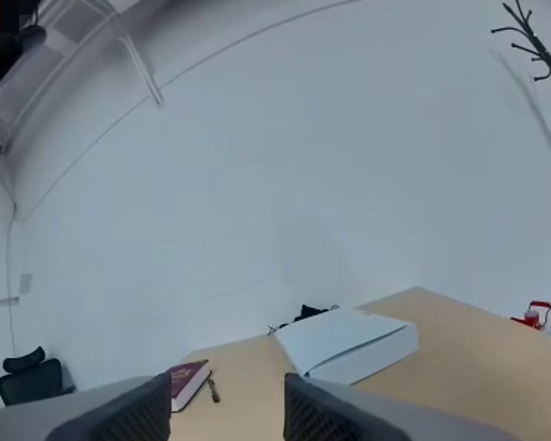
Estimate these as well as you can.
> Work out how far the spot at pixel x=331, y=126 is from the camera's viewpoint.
35.7 inches
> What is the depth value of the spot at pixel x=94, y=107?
43.7 inches
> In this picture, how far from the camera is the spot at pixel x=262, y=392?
15.6 inches
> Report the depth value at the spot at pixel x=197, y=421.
12.6 inches
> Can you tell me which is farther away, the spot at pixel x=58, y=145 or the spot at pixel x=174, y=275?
The spot at pixel x=58, y=145
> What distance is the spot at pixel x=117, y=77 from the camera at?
43.8 inches
